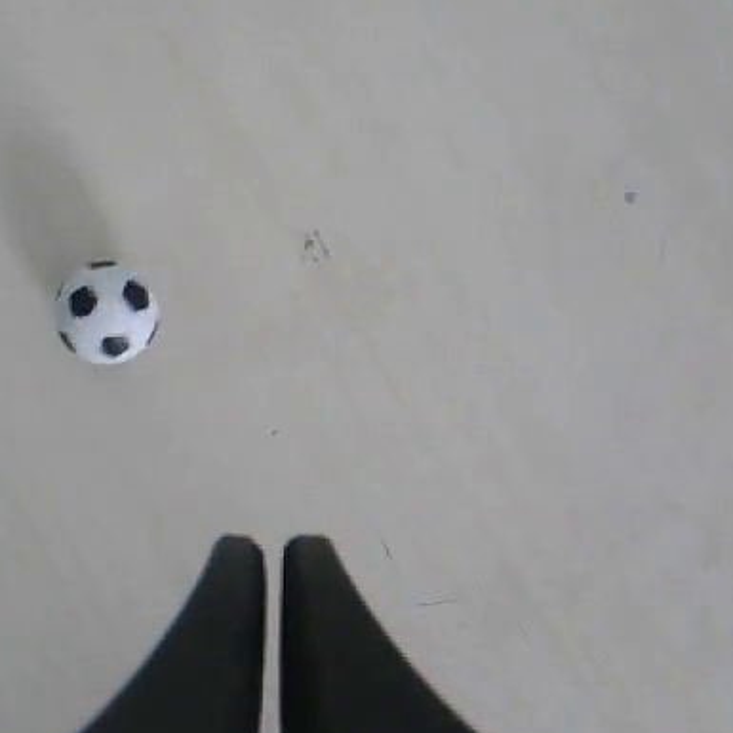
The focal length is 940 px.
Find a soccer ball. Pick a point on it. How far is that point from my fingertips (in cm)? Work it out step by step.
Where the fingertips would meet: pixel (282, 601), depth ≈ 12.0 cm
Soccer ball: pixel (105, 305), depth ≈ 33.6 cm
Forward = object depth - fingertip depth = 33.6 - 12.0 = 21.6 cm
Right of the fingertips ≈ -6.4 cm
Down from the fingertips ≈ -4.9 cm
Distance = sqrt(forward^2 + right^2 + down^2) = sqrt(21.6^2 + (-6.4)^2 + (-4.9)^2) = 23.1 cm
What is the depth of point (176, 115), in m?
0.353
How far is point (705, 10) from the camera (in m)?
0.380
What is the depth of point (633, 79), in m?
0.373
